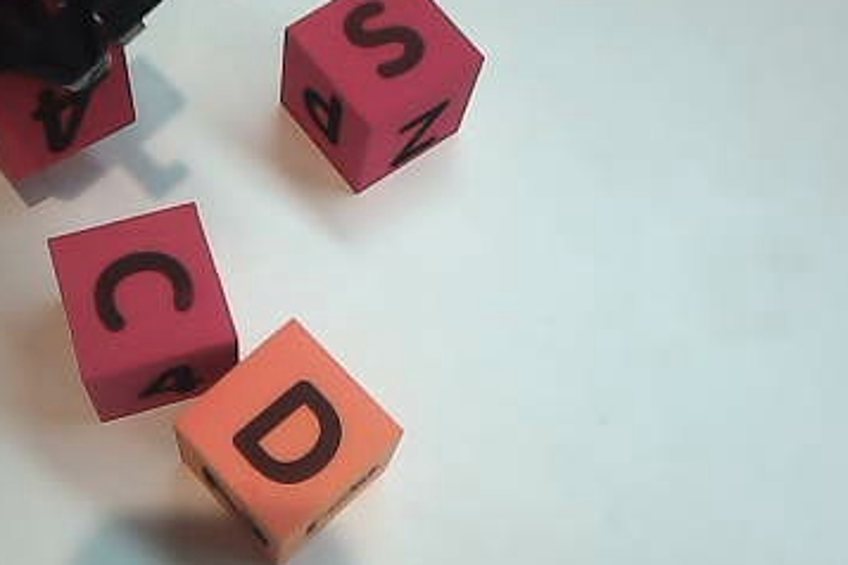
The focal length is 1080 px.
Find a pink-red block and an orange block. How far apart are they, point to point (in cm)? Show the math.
Pink-red block: pixel (381, 72), depth ≈ 37.5 cm
Orange block: pixel (286, 435), depth ≈ 32.7 cm
Offset across the image ≈ 12.4 cm
Depth offset = 37.5 - 32.7 = 4.8 cm
Distance = sqrt(offset across the image^2 + depth offset^2) = sqrt(12.4^2 + 4.8^2) = 13.3 cm
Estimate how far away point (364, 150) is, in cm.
38.2
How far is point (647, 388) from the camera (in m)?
0.39
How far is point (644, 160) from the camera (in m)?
0.42
